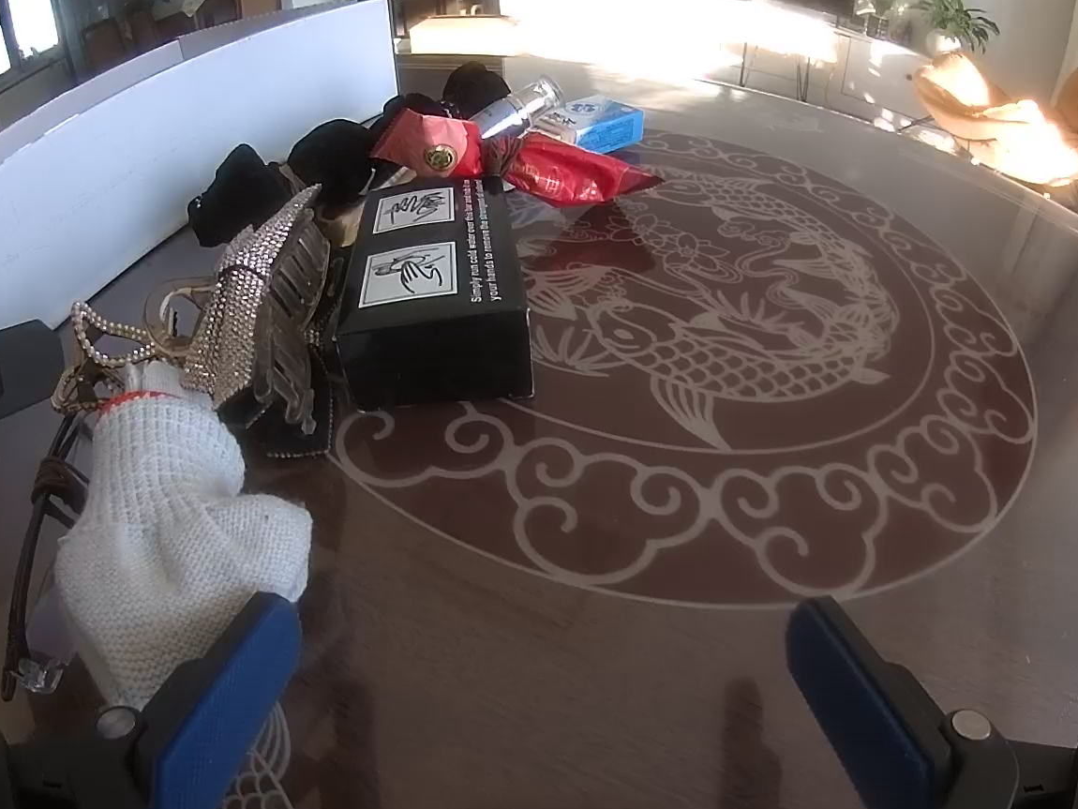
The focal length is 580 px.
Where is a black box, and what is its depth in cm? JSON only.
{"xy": [433, 319], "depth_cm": 16.0}
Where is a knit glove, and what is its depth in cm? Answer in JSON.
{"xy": [167, 551], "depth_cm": 10.4}
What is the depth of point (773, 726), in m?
0.12
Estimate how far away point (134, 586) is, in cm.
9.6
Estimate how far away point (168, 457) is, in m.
0.12
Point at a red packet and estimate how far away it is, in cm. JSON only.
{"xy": [433, 145], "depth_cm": 20.8}
